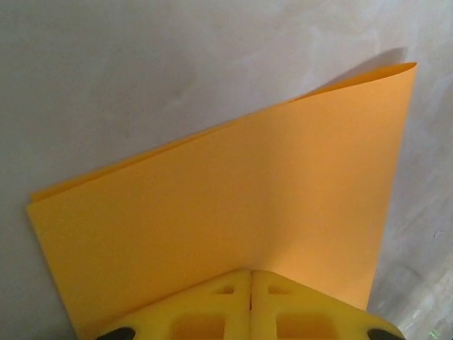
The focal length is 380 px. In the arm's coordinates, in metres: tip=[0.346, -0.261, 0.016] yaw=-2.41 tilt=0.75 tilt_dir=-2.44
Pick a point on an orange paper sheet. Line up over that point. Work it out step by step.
Orange paper sheet: pixel (279, 190)
Spot straight below the gripper: (246, 286)
Error right in the image ≈ 0.009 m
Error up in the image ≈ 0.026 m
Image right, in the arm's axes = (cos(yaw), sin(yaw)) = (cos(-2.41), sin(-2.41)) = (-0.744, -0.668)
Image up, in the arm's axes = (-sin(yaw), cos(yaw)) = (0.668, -0.744)
Move = error right · image right + error up · image up = 0.009 · (-0.744, -0.668) + 0.026 · (0.668, -0.744) = (0.011, -0.025) m
New position = tip + move = (0.346, -0.261) + (0.011, -0.025) = (0.357, -0.286) m
Length of the move = √(0.011² + (-0.025)²) = 0.027 m
Lined up before moving (within 0.02 m)? 0.027 ≥ 0.02, so no
